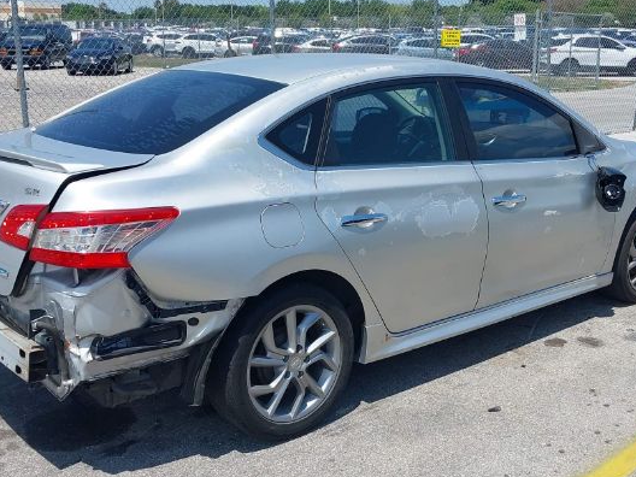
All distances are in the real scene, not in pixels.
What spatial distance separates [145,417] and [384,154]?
1.76 meters

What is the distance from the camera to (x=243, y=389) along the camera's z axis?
358 cm

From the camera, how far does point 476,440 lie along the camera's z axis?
385 cm

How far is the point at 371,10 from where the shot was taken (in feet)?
35.7

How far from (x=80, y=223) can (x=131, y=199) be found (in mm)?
215

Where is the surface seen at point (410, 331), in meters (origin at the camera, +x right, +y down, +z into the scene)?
(0.47, 0.48, 4.22)

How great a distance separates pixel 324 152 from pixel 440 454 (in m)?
1.48

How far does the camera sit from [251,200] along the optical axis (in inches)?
137

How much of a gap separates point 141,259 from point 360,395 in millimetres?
1632

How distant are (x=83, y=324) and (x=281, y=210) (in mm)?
946

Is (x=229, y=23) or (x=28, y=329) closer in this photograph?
(x=28, y=329)

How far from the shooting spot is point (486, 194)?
4353mm

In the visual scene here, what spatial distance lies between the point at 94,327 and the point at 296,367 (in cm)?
100

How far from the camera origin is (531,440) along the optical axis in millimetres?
3847

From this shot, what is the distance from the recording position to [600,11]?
2743 cm

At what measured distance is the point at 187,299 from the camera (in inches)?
131

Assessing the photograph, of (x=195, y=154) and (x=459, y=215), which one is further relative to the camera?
(x=459, y=215)

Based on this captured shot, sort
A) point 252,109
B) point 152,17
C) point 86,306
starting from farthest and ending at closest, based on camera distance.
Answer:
point 152,17 → point 252,109 → point 86,306

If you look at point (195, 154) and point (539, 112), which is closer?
point (195, 154)

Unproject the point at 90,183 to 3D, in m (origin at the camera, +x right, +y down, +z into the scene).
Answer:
(-0.89, -0.21, 3.23)

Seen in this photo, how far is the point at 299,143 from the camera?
3.77 metres

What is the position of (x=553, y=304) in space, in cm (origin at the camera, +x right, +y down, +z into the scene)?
(154, 43, 538)

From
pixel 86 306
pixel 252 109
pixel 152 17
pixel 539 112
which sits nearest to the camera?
pixel 86 306
